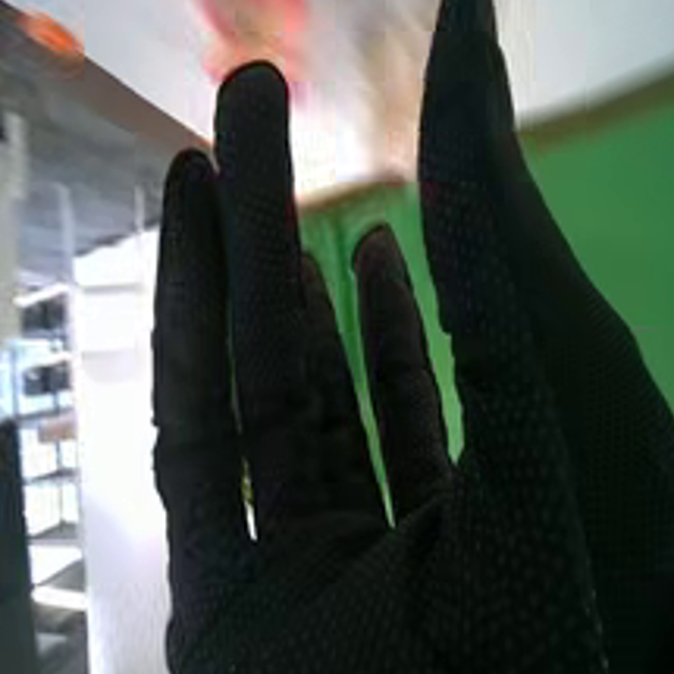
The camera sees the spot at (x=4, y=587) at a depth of 52.6 cm.
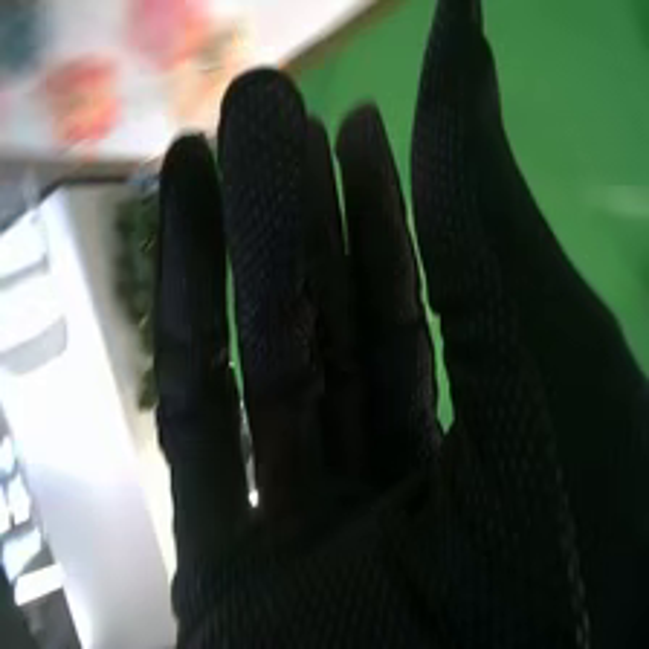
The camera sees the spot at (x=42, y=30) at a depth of 16.3 cm.
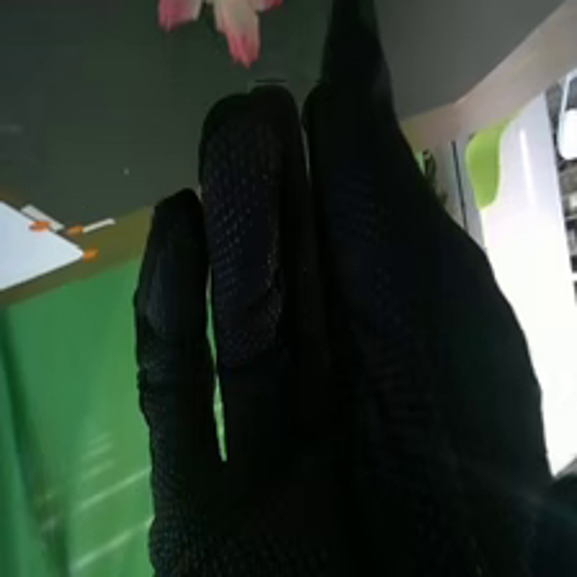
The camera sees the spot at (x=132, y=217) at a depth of 27.8 cm.
